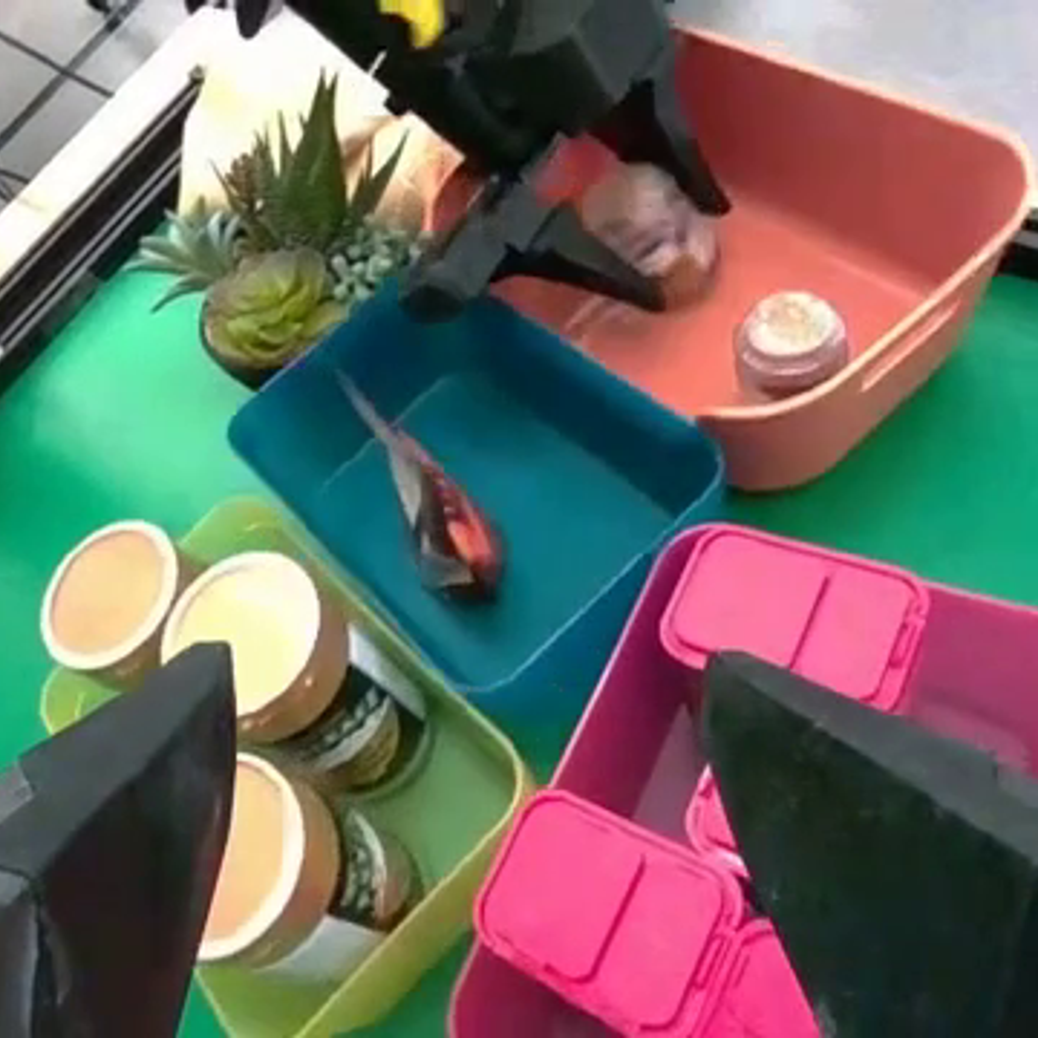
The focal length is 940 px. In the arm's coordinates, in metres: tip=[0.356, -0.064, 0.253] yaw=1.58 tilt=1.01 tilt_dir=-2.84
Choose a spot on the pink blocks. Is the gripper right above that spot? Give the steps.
Pink blocks: at (765, 618)
Spot straight below the gripper: (704, 928)
Gap right in the image: about 0.031 m
Gap up in the image: about 0.083 m
Image right, in the arm's axes = (cos(yaw), sin(yaw)) = (cos(1.58), sin(1.58)) = (-0.009, 1.000)
Image up, in the arm's axes = (-sin(yaw), cos(yaw)) = (-1.000, -0.009)
Move = gap right * image right + gap up * image up = 0.031 * (-0.009, 1.000) + 0.083 * (-1.000, -0.009) = (-0.083, 0.030) m
Target = tip + move = (0.356, -0.064) + (-0.083, 0.030) = (0.273, -0.034) m
Length of the move = sqrt((-0.083)^2 + 0.030^2) = 0.088 m
Lined up (within 0.02 m)? 0.088 >= 0.02, so no
